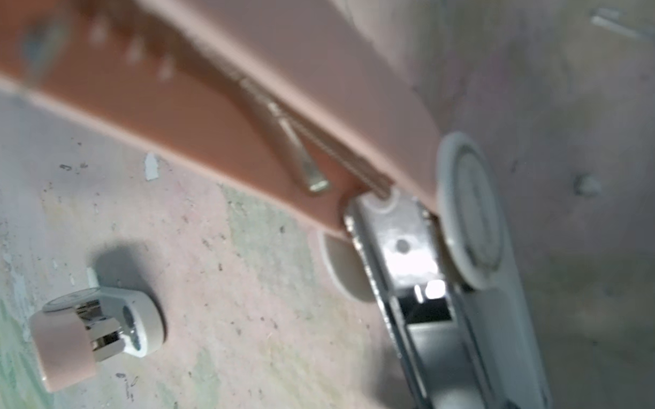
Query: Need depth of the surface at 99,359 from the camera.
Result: 15.9 cm
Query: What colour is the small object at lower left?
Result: It is pink and white.
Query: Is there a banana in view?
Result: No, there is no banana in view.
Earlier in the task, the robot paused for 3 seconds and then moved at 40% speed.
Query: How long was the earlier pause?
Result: 3 seconds
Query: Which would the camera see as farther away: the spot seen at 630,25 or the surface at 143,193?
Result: the surface at 143,193
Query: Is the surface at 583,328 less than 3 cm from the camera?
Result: no
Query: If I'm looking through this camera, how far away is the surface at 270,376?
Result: 12.8 cm
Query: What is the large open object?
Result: An open stapler
